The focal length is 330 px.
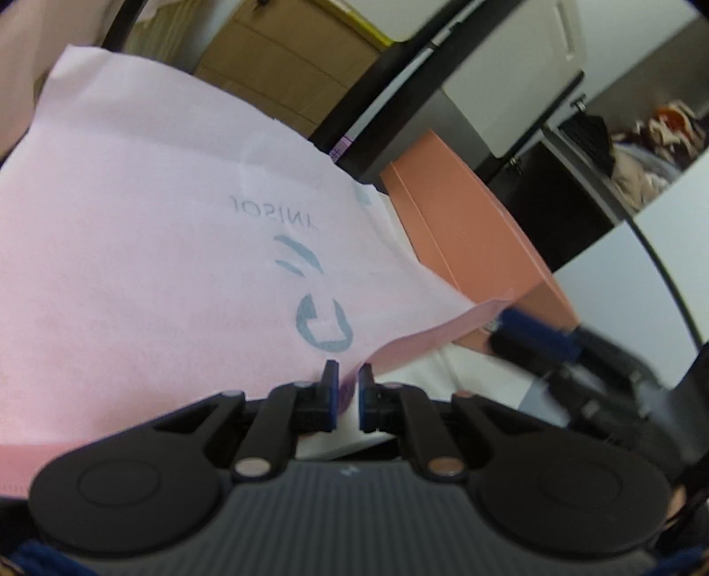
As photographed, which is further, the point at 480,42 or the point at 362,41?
the point at 362,41

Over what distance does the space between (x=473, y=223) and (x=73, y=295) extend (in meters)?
0.390

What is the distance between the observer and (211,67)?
2.058 ft

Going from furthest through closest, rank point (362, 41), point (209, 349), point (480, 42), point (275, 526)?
point (362, 41) → point (480, 42) → point (209, 349) → point (275, 526)

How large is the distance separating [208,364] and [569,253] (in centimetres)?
80.7

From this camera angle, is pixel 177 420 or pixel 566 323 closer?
pixel 177 420

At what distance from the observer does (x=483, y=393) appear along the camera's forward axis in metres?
0.324

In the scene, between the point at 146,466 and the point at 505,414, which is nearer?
the point at 146,466

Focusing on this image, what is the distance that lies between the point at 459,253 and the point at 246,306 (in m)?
0.281

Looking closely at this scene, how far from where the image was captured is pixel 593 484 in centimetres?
4.3

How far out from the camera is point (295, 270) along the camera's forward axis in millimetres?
224

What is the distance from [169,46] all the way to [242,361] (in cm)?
88.1

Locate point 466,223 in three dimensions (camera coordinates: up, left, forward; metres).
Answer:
(0.089, -0.141, 0.380)

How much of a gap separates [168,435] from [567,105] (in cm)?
96.8

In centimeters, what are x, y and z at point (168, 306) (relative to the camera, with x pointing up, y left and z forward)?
(-0.6, 8.9, 14.1)

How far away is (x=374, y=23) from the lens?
0.995 feet

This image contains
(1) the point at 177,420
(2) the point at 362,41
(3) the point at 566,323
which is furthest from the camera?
(2) the point at 362,41

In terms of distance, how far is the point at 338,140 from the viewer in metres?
0.433

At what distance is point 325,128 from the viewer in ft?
1.388

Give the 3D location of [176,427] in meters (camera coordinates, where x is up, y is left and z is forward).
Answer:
(-0.036, 0.048, 0.075)

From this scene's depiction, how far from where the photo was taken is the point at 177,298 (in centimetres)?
14.8

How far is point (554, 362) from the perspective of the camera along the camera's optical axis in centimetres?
14.7

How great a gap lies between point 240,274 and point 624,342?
0.659 m
